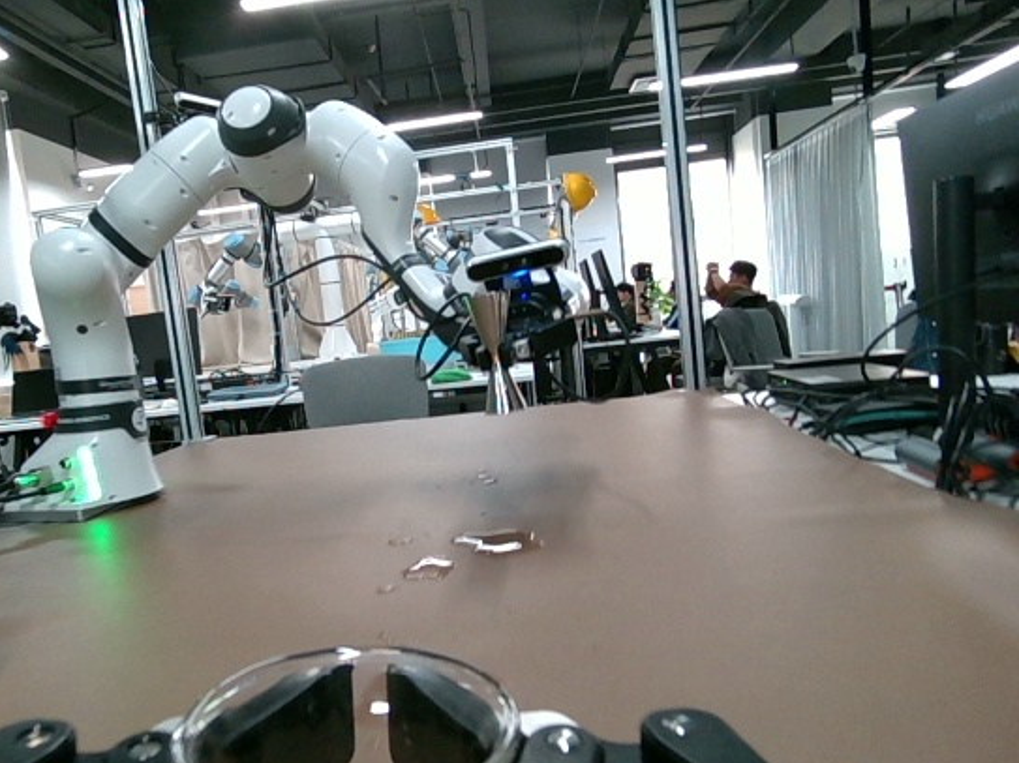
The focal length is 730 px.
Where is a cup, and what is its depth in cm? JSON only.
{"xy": [336, 750], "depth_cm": 14.1}
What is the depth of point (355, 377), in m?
2.615
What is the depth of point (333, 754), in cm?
13.9
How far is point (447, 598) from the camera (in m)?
0.573
